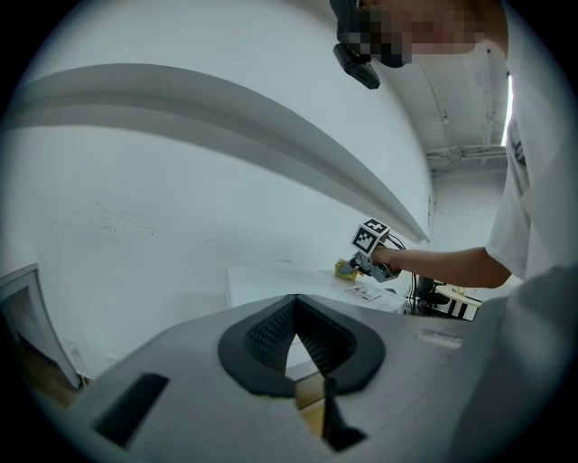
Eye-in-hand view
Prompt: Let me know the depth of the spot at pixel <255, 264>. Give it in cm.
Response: 50.4 centimeters.

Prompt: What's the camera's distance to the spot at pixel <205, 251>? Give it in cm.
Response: 41.2 centimeters.

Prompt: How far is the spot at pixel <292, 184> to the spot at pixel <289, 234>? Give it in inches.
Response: 8.4 inches.

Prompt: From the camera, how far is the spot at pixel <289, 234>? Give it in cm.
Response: 57.3 centimeters.

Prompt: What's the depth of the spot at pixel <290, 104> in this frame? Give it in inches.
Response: 13.6 inches.

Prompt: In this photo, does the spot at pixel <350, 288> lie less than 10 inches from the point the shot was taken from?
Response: No.

